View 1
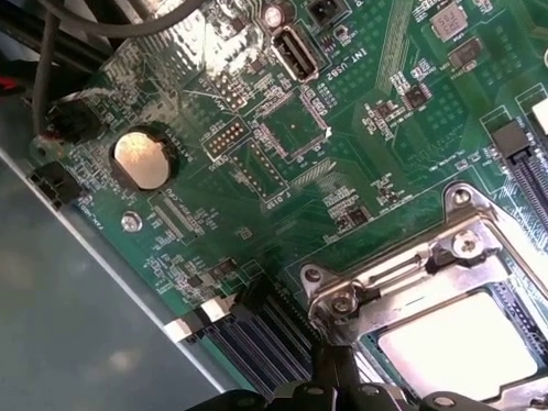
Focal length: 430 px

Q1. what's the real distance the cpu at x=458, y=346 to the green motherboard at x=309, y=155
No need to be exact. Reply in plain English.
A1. The distance separating the cpu at x=458, y=346 and the green motherboard at x=309, y=155 is roughly 81 mm.

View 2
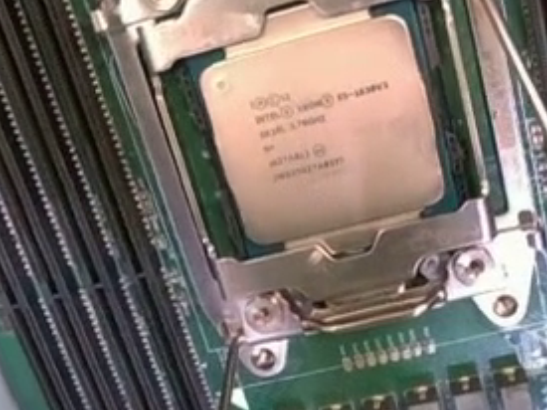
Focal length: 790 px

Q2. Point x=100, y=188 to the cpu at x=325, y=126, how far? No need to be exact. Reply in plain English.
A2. Measured point to point, point x=100, y=188 and the cpu at x=325, y=126 are 50 mm apart.

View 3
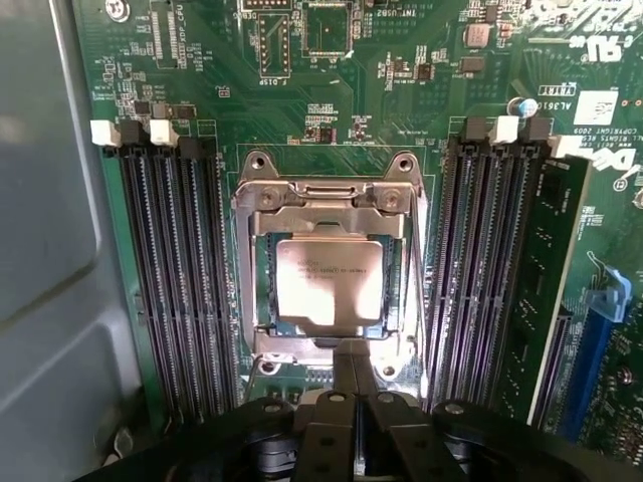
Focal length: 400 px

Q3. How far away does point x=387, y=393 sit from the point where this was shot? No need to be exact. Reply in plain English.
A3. Point x=387, y=393 has a depth from the camera of 110 mm.

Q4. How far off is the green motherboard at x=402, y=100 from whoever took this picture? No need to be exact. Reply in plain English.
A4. The range from the camera to the green motherboard at x=402, y=100 is 143 mm.

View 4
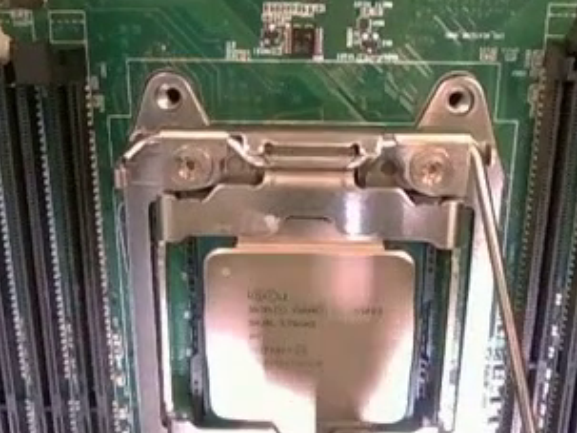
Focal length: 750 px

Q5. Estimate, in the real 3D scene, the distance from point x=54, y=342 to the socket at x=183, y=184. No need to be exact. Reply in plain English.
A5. In the real scene, point x=54, y=342 and the socket at x=183, y=184 are separated by 48 mm, point to point.

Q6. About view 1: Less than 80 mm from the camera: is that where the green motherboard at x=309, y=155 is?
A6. Nope.

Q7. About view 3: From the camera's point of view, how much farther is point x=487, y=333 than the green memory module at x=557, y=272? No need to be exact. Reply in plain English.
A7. Taking the green memory module at x=557, y=272 as the reference, point x=487, y=333 is farther away by 39 mm.

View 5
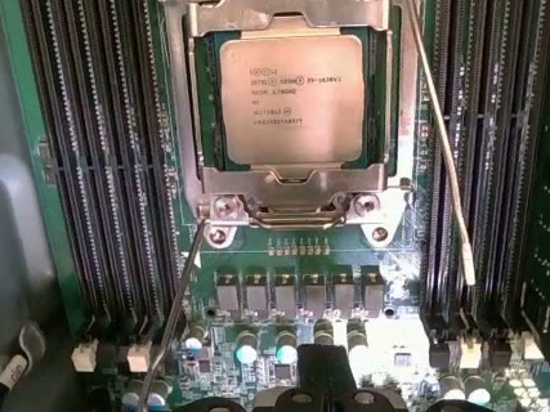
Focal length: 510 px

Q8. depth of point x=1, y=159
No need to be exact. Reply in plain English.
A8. Point x=1, y=159 sits 165 mm from the camera.

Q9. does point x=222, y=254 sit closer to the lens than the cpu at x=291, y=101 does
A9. Nope.

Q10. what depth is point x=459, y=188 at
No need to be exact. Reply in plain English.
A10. Point x=459, y=188 sits 165 mm from the camera.

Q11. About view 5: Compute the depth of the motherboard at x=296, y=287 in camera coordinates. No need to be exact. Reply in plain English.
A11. From the look of it, the motherboard at x=296, y=287 is 183 mm from the camera.

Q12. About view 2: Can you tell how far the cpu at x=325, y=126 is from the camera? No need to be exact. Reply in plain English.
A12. The distance from the camera to the cpu at x=325, y=126 is 157 mm.

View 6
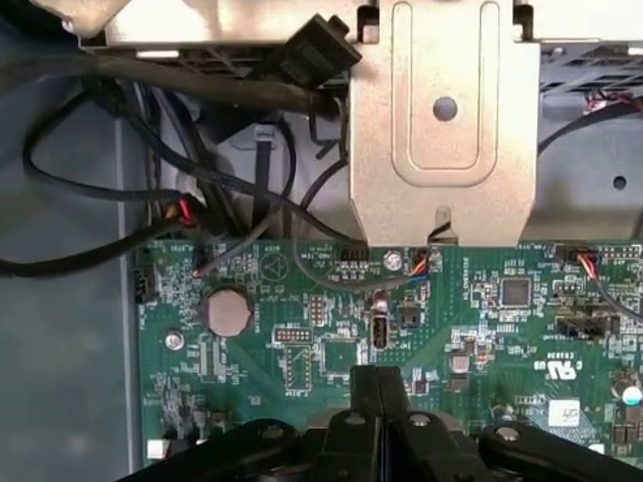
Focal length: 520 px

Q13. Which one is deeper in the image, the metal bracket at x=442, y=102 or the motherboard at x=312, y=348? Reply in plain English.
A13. Comparing the metal bracket at x=442, y=102 and the motherboard at x=312, y=348, the more distant object is the motherboard.

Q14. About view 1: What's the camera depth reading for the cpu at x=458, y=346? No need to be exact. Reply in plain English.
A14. In camera coordinates, the cpu at x=458, y=346 has a depth of 140 mm.

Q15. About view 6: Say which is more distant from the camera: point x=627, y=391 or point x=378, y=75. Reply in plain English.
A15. Out of point x=627, y=391 and point x=378, y=75, the one further from the camera is point x=627, y=391.

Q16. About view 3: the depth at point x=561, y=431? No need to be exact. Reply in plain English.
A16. Point x=561, y=431 is at a depth of 189 mm.

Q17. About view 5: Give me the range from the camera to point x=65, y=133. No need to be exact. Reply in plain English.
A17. The camera is separated from point x=65, y=133 by 167 mm.

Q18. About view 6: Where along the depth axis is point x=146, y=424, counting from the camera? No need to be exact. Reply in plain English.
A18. The depth at point x=146, y=424 is 234 mm.

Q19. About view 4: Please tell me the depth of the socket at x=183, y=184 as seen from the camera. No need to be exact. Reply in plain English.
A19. Relative to the camera, the socket at x=183, y=184 sits at a depth of 147 mm.

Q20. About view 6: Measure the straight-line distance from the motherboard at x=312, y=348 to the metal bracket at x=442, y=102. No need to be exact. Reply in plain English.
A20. The metal bracket at x=442, y=102 lies at a distance from the motherboard at x=312, y=348 of about 131 mm.

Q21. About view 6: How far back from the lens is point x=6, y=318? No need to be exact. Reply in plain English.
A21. The depth at point x=6, y=318 is 201 mm.

